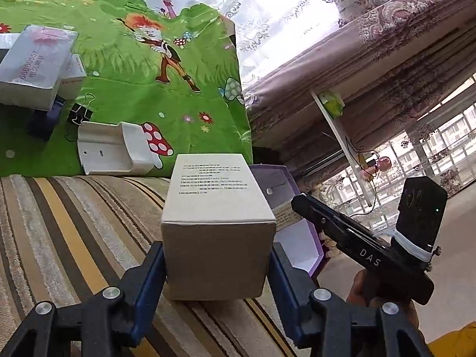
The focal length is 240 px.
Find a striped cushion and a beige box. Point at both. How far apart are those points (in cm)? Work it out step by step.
Striped cushion: pixel (11, 226), depth ≈ 10.2 cm
Beige box: pixel (218, 224), depth ≈ 9.8 cm
Difference across the image ≈ 12.0 cm
Depth difference = 10.2 − 9.8 = 0.4 cm
Distance = √(difference across the image² + depth difference²) = √(12.0² + 0.4²) = 12.0 cm
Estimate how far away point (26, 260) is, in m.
0.094
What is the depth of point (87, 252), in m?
0.120
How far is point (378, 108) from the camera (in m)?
1.377
